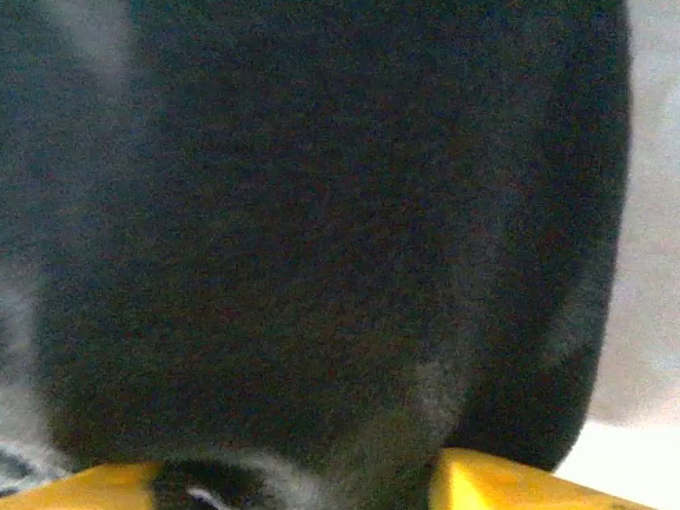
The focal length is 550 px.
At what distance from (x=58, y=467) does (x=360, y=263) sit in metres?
0.07

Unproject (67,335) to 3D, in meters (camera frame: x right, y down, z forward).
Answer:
(-0.047, 0.014, 0.090)

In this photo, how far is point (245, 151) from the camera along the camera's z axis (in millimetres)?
92

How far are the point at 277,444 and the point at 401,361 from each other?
0.089 ft

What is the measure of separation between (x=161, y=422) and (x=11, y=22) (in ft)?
0.25

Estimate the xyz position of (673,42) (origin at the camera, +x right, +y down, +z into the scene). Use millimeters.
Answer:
(52, -33, 88)

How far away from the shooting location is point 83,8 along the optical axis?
0.09 m

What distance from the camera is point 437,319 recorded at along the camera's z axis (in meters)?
0.10

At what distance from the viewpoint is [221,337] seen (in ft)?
0.31

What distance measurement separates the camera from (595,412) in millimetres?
105

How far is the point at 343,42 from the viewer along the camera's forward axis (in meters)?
0.09

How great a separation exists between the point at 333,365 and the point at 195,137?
46 mm

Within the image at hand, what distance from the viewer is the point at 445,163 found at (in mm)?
98

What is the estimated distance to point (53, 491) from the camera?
0.07 metres

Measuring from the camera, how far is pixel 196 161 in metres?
0.09

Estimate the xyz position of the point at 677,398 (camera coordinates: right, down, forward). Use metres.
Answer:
(0.061, 0.026, 0.100)

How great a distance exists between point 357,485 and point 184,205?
0.06 meters

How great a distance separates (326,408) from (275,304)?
2.2cm
